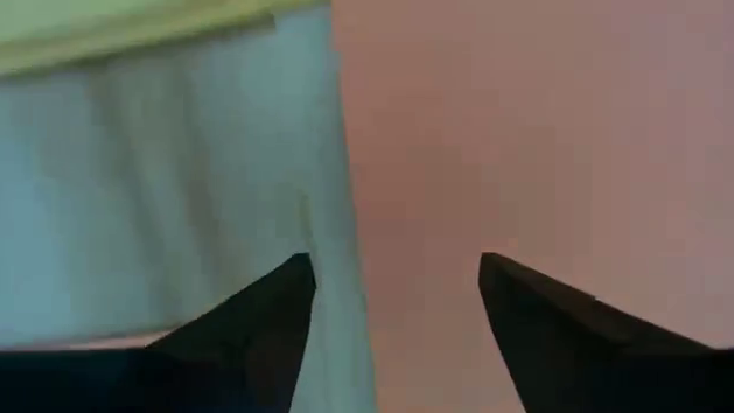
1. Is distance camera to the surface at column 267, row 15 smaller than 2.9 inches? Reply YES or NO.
NO
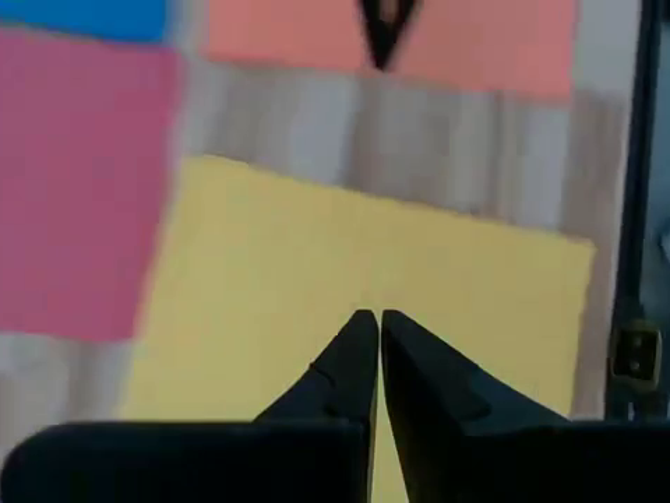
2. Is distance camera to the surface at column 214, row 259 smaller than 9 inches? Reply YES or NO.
NO
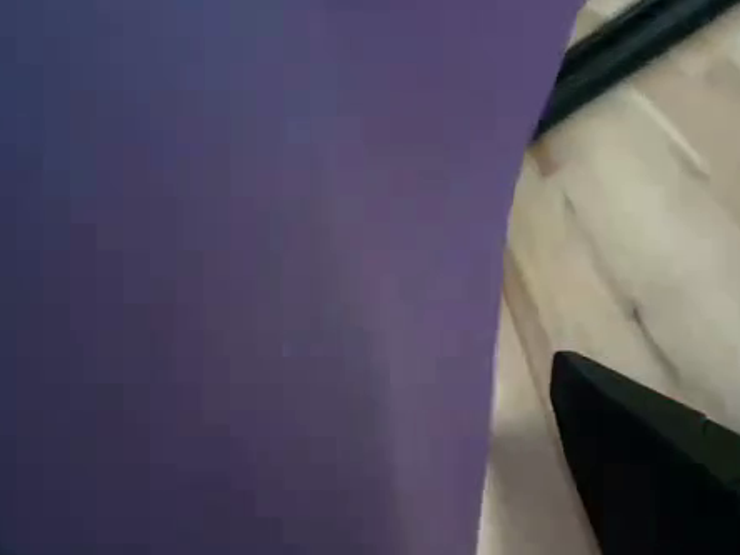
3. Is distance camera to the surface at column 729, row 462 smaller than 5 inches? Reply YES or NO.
YES
